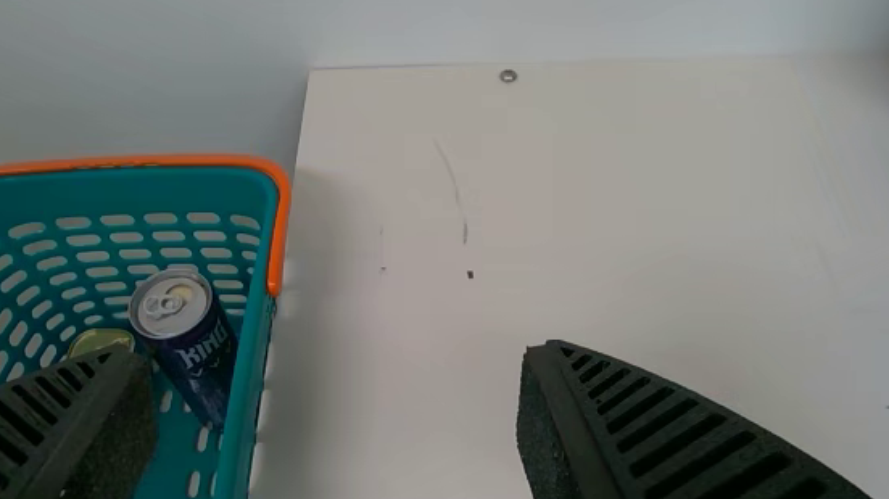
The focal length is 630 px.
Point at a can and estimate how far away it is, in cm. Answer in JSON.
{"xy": [200, 343], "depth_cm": 40.4}
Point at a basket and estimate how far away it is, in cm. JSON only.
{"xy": [243, 396], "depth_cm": 30.8}
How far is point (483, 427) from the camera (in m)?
0.360
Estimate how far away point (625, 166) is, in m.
0.461
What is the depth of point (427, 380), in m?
0.378
